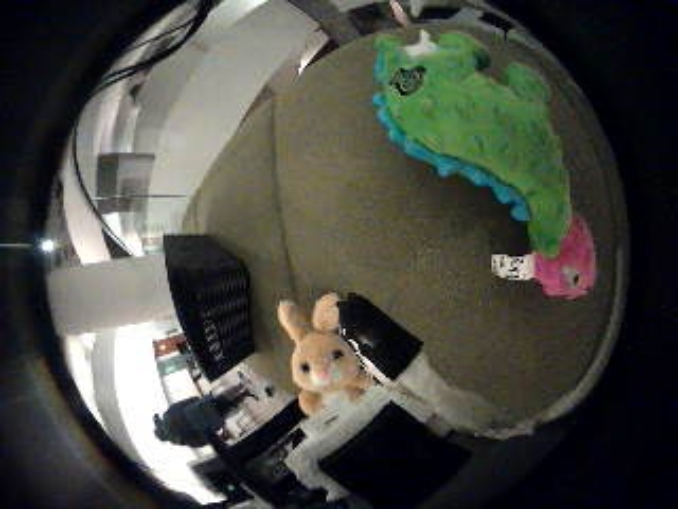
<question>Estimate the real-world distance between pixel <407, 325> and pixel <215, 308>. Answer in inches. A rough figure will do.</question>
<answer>12 in</answer>
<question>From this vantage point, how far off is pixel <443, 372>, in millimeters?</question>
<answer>140 mm</answer>
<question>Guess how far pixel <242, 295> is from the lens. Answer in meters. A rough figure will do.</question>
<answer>0.28 m</answer>
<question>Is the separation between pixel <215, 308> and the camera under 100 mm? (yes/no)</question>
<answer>no</answer>
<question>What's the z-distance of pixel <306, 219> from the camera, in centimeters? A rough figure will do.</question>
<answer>22 cm</answer>
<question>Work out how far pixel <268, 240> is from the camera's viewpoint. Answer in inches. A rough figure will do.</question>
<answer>10 in</answer>
